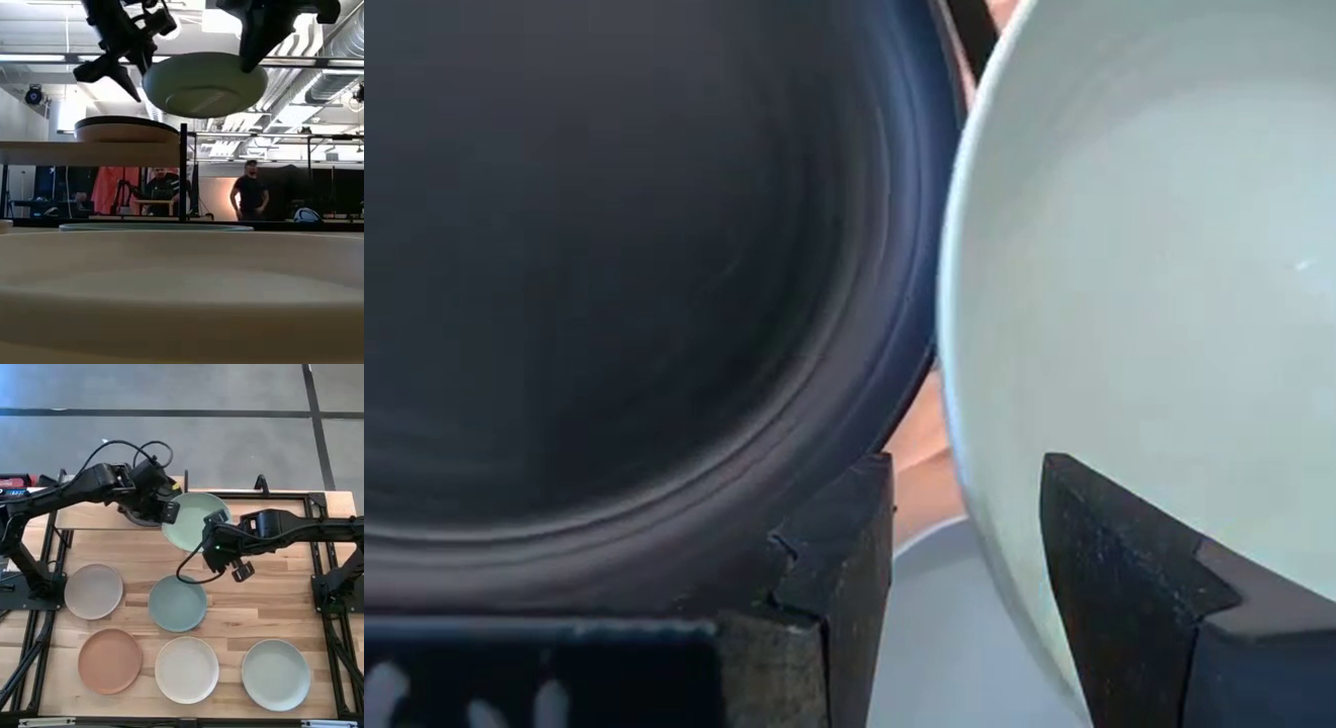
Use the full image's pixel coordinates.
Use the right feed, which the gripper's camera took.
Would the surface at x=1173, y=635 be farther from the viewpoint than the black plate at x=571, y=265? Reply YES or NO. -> NO
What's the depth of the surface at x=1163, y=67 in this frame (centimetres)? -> The depth is 13.5cm.
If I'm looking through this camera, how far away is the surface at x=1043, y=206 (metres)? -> 0.136m or so.
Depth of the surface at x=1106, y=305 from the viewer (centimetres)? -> About 14.4cm from the camera.
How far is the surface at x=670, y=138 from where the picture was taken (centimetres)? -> About 15.5cm.
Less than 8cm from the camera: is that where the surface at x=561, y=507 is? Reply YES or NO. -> NO
